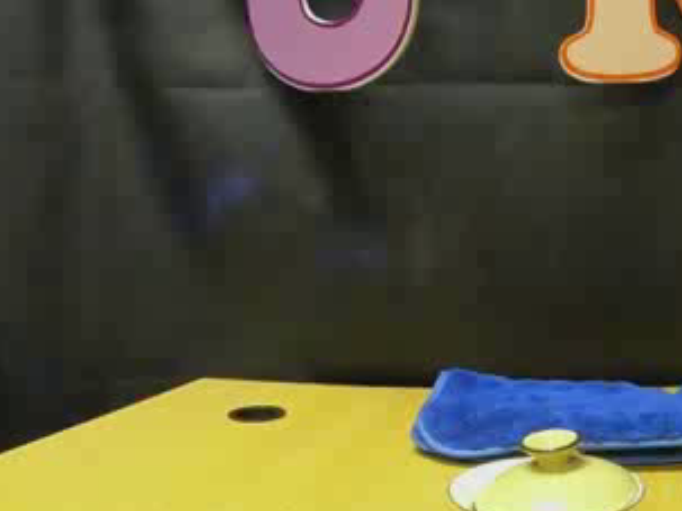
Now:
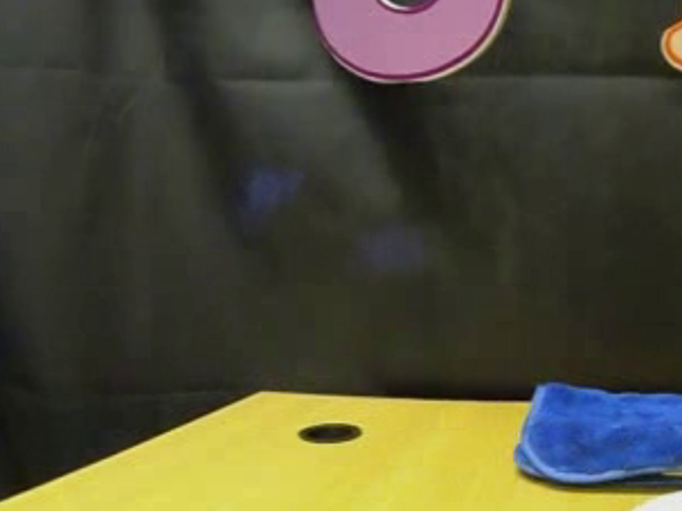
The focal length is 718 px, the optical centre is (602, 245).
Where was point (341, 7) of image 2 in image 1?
[272, 20]
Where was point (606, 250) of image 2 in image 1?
[512, 248]
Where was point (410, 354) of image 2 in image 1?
[335, 344]
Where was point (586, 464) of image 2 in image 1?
[470, 441]
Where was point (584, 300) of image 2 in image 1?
[492, 294]
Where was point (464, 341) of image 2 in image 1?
[384, 332]
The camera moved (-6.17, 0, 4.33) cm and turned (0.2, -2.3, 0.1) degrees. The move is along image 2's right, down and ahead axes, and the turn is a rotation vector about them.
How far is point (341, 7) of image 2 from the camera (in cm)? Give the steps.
In image 1: (272, 20)
Lens distortion: too large to triangulate
Estimated depth ≈ 61.9 cm
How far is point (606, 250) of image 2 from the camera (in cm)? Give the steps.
In image 1: (512, 248)
Lens distortion: small
Without the rotation = (512, 248) rotated by (-0.2, 2.3, -0.1) degrees = (541, 251)
Shift in x = 541 − 606 = -65 px
Pixels from centre = 541 − 602 = -61 px
Depth = (focal length × move right − pixels from centre × move ahead) / shift = (718 × (-6.17) − (-61) × 4.33) / (-65) = (-4430.06 − (-264.13)) / (-65) = -4165.93 / (-65) = 64.1 cm
